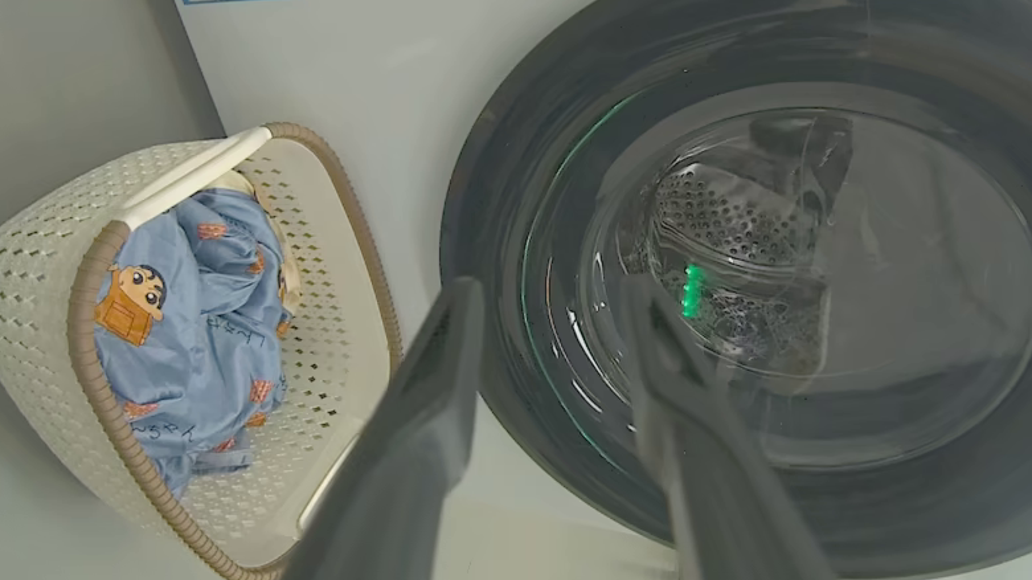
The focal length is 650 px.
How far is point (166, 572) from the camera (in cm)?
52.1
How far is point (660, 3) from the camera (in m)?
0.356
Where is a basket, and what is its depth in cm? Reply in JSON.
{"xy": [39, 266], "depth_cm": 32.6}
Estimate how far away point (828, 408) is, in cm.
50.4
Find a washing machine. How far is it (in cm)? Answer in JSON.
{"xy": [891, 68], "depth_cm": 36.4}
